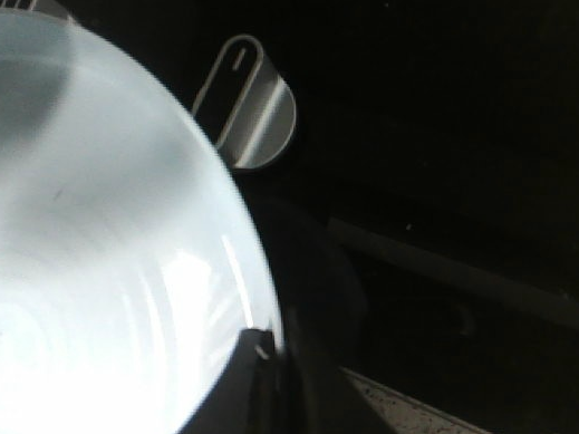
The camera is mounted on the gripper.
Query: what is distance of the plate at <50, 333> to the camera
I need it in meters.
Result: The depth of the plate at <50, 333> is 0.151 meters.
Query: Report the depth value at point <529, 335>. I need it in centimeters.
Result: Relative to the camera, point <529, 335> sits at a depth of 18.9 centimeters.
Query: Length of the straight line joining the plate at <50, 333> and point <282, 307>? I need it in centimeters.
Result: Between the plate at <50, 333> and point <282, 307>, the distance is 8.7 centimeters.
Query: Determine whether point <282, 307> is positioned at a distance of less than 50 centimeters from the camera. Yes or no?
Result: yes
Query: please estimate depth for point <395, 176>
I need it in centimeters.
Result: The camera is separated from point <395, 176> by 20.9 centimeters.
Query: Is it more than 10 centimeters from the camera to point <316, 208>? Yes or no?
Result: yes
